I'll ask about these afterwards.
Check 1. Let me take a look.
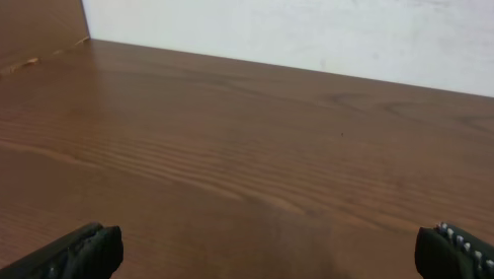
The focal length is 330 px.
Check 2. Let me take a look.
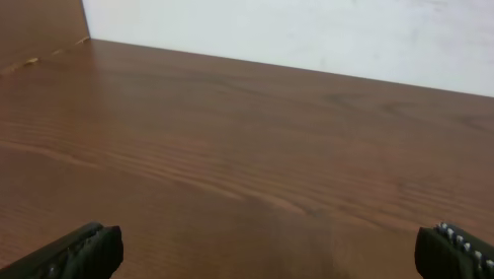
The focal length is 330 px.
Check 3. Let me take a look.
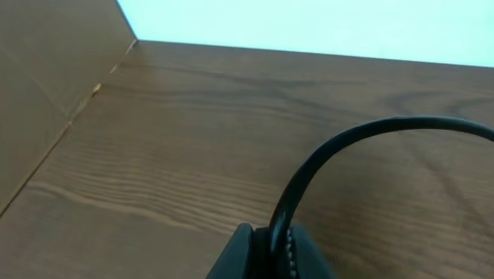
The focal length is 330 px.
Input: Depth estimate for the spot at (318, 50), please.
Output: 57.9 centimeters
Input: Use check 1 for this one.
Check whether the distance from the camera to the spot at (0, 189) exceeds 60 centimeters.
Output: no
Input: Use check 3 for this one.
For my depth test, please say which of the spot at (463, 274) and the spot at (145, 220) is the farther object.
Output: the spot at (145, 220)
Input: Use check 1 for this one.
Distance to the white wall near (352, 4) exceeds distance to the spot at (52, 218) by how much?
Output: 20.3 centimeters
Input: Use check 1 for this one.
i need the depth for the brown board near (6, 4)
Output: 53.3 centimeters
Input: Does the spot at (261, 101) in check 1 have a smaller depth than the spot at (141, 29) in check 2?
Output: yes
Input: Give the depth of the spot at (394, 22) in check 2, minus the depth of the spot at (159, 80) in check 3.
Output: -11.0 centimeters
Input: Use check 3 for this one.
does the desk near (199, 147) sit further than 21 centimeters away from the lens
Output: yes
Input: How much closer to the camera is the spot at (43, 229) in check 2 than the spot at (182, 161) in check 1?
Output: 7.9 centimeters
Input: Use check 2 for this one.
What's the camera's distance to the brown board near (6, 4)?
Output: 53.3 centimeters
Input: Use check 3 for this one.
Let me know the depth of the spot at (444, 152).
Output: 42.9 centimeters
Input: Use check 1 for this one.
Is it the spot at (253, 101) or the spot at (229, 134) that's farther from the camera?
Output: the spot at (253, 101)
